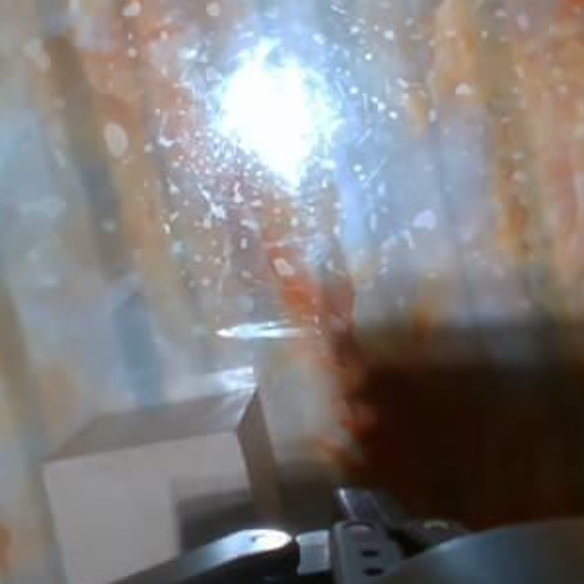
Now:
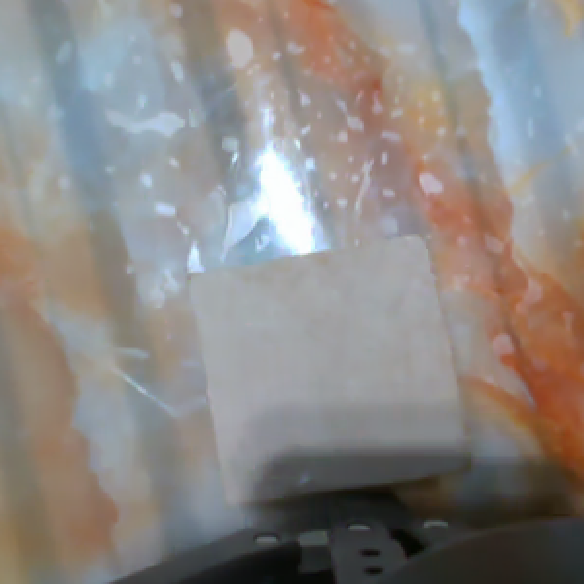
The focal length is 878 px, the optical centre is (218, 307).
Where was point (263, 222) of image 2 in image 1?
[136, 297]
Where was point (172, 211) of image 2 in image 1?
[56, 283]
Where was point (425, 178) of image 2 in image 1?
[279, 263]
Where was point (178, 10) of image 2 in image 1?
[60, 103]
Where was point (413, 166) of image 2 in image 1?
[269, 252]
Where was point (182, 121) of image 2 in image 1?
[64, 204]
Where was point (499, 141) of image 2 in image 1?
[346, 232]
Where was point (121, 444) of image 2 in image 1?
[13, 484]
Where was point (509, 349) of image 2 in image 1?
[347, 415]
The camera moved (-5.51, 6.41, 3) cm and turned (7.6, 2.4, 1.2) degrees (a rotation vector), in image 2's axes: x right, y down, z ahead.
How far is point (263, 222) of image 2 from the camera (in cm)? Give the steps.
Match in image 1: (136, 297)
Lens distortion: small
With the camera's turn undone = (136, 297) rotated by (-7.6, -2.4, -1.2) degrees = (99, 416)
Parallax in y = 416 - 222 = 194 px
Pixels from centre = 416 - 307 = 109 px
Depth = (focal length · move down - pixels from centre · move ahead) / parallax = (878 · 6.41 - 109 · 3) / 194 = (5627.98 - 327) / 194 = 5300.98 / 194 = 27.3 cm
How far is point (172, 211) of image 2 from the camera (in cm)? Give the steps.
Match in image 1: (56, 283)
Lens distortion: small
With the camera's turn undone = (56, 283) rotated by (-7.6, -2.4, -1.2) degrees = (17, 404)
Parallax in y = 404 - 211 = 193 px
Pixels from centre = 404 - 307 = 97 px
Depth = (focal length · move down - pixels from centre · move ahead) / parallax = (878 · 6.41 - 97 · 3) / 193 = (5627.98 - 291) / 193 = 5336.98 / 193 = 27.7 cm
